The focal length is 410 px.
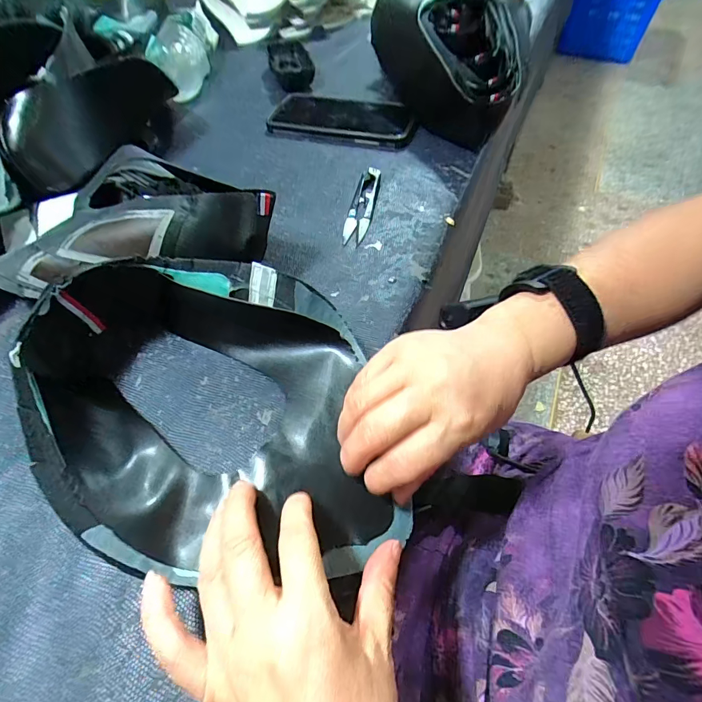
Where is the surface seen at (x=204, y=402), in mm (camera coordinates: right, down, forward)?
(-96, 34, 269)

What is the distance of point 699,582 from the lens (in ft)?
0.467

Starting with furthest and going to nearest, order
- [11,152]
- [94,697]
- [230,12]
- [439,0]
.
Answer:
[230,12]
[439,0]
[11,152]
[94,697]

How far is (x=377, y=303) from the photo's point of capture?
1.033ft

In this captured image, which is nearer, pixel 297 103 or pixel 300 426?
pixel 300 426

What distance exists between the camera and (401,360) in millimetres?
209

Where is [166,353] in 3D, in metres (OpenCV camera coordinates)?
(-0.131, 0.002, 0.293)

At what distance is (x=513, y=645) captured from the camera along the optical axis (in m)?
0.193

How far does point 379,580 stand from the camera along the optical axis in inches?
7.71

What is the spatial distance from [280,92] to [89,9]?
238 millimetres

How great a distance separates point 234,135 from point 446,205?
281 mm

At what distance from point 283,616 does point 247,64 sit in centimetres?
70.6

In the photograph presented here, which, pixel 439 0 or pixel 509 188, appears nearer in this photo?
pixel 439 0

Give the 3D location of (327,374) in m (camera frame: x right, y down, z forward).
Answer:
(-0.015, 0.015, 0.259)

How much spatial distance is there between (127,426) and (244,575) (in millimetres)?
128

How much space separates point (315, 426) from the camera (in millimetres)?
244

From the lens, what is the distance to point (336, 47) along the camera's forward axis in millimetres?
618

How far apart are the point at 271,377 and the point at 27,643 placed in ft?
0.579

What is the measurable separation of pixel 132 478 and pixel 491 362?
198 mm

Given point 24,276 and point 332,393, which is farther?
point 24,276

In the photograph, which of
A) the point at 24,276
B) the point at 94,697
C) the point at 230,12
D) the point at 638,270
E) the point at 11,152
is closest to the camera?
the point at 94,697

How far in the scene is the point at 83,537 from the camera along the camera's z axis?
187mm

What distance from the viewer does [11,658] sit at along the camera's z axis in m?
0.193
